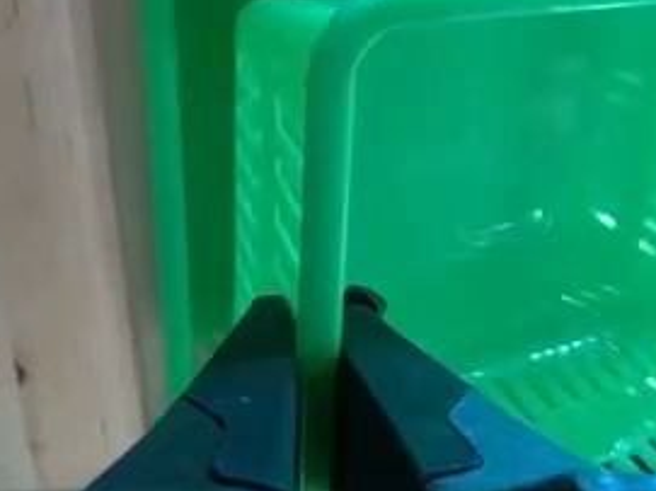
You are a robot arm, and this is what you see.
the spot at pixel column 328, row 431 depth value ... 9cm
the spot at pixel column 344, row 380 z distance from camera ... 9cm
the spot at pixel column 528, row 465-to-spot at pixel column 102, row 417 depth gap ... 31cm
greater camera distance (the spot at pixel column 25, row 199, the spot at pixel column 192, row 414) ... The spot at pixel column 25, row 199
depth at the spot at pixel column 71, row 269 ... 34cm
